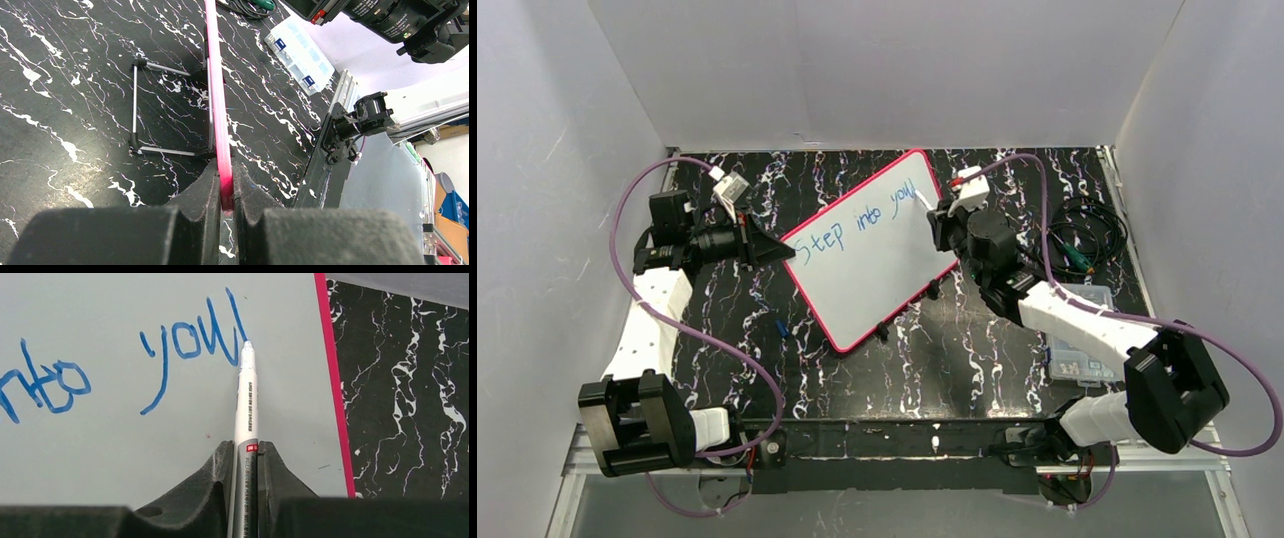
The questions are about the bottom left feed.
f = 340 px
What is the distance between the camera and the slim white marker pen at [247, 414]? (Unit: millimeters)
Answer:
149 millimeters
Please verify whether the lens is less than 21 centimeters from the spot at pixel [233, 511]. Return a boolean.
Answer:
true
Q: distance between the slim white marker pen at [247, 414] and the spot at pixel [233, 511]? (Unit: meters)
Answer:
0.048 meters
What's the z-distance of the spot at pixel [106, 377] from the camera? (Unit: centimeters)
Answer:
18.4 centimeters
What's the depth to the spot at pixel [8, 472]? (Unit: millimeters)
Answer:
198 millimeters
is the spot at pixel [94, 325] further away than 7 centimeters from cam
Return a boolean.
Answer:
true
